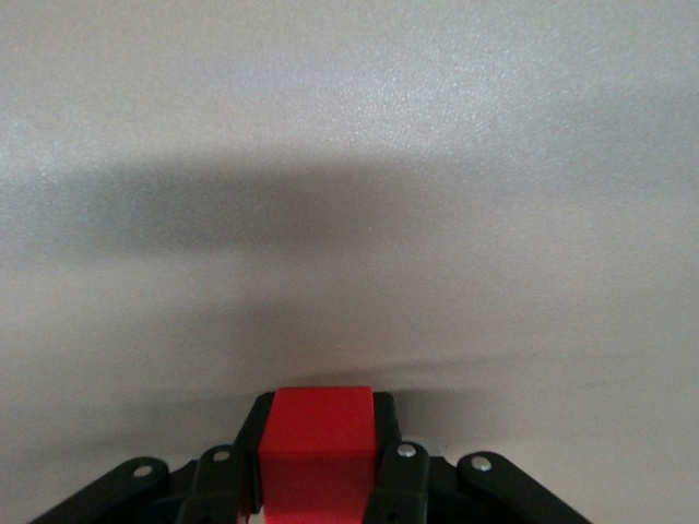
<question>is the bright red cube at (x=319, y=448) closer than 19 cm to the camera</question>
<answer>Yes</answer>
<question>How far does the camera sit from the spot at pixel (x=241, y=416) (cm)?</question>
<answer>Approximately 15.4 cm</answer>
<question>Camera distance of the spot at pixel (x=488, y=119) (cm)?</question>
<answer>Approximately 12.7 cm</answer>
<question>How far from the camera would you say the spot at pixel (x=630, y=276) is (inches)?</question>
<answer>Approximately 5.5 in</answer>
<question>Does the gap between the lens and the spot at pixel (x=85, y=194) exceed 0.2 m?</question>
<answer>No</answer>
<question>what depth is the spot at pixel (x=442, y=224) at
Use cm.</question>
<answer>Approximately 13.5 cm</answer>
